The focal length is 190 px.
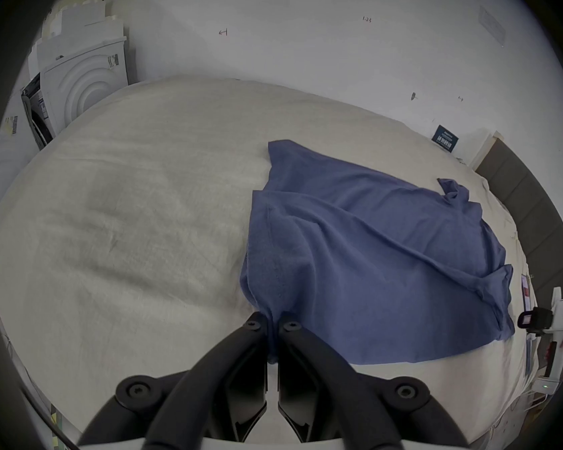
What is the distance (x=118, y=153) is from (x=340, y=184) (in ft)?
1.360

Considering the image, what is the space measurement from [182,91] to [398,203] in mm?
744

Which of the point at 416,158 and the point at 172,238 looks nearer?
the point at 172,238

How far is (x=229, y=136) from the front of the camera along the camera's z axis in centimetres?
33.3

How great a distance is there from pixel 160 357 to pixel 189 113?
19.64 inches

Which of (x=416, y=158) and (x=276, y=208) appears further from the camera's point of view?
(x=416, y=158)

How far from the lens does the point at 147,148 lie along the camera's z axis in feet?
0.926

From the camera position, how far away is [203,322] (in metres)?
0.149

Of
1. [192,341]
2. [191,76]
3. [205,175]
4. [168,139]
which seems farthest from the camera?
[191,76]

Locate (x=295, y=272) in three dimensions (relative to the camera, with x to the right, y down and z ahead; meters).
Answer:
(0.012, 0.040, 0.156)

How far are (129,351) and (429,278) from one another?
1.217 ft

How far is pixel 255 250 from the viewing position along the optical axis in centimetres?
17.0

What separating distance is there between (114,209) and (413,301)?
41.8cm

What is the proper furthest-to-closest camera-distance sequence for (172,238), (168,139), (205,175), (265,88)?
1. (265,88)
2. (168,139)
3. (205,175)
4. (172,238)

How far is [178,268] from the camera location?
17.4cm

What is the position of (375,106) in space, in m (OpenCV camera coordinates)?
(0.482, -0.603, 0.771)

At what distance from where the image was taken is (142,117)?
1.190ft

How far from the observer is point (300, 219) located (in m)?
0.209

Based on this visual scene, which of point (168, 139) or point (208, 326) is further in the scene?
point (168, 139)

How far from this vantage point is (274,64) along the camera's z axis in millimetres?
710

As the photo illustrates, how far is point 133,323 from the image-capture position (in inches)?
5.08

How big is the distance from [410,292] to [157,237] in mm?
317

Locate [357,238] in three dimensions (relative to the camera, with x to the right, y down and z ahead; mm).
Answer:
(95, 17, 226)
